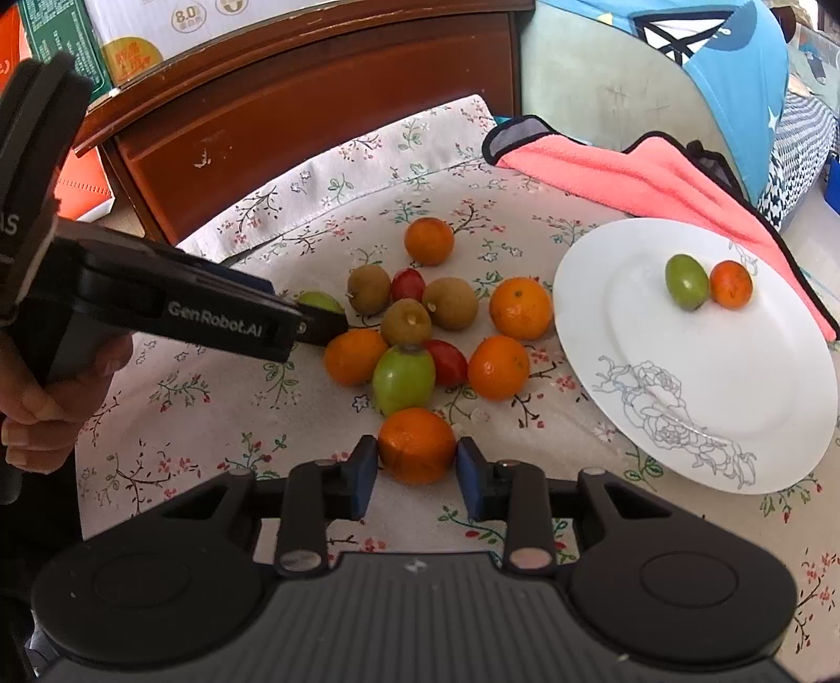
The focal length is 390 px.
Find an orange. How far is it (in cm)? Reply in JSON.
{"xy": [415, 440], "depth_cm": 13.2}
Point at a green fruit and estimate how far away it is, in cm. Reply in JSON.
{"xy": [686, 280], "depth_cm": 18.4}
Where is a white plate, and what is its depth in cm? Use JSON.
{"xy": [730, 397], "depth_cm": 15.7}
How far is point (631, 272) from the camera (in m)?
0.218
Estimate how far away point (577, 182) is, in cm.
28.5
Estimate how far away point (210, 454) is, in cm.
18.9
